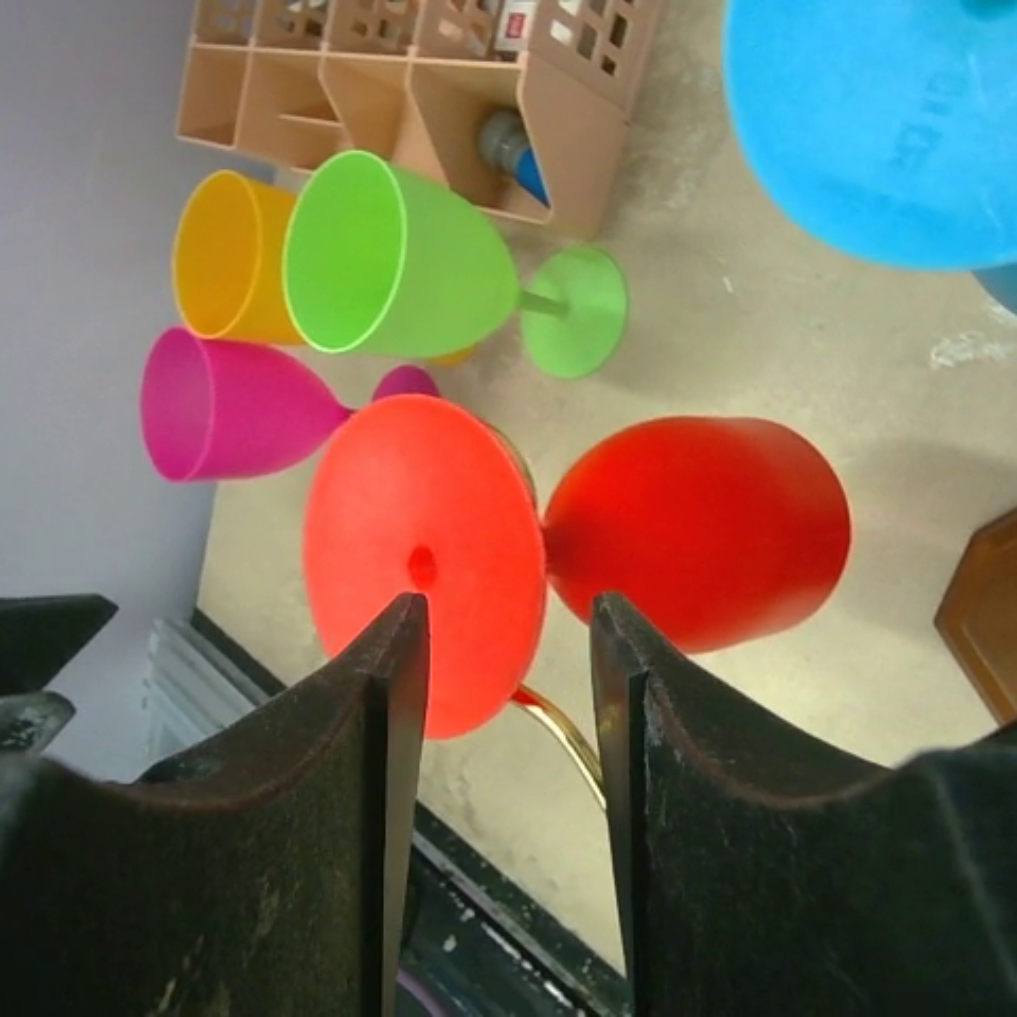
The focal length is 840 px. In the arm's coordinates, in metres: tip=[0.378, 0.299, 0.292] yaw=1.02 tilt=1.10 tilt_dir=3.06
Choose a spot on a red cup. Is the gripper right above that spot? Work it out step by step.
Red cup: at (704, 518)
Where the gripper would land: (747, 585)
Gap right in the picture ≈ -0.007 m
Gap up in the picture ≈ 0.018 m
Picture right, in the arm's axes = (cos(yaw), sin(yaw)) = (cos(1.02), sin(1.02)) = (0.523, 0.852)
Picture up, in the arm's axes = (-sin(yaw), cos(yaw)) = (-0.852, 0.523)
Move = gap right × picture right + gap up × picture up = -0.007 × (0.523, 0.852) + 0.018 × (-0.852, 0.523) = (-0.019, 0.003) m
New position = tip + move = (0.378, 0.299) + (-0.019, 0.003) = (0.359, 0.302) m
Length of the move = √((-0.019)² + 0.003²) = 0.019 m
Lined up (within 0.02 m)? 0.019 < 0.02, so yes
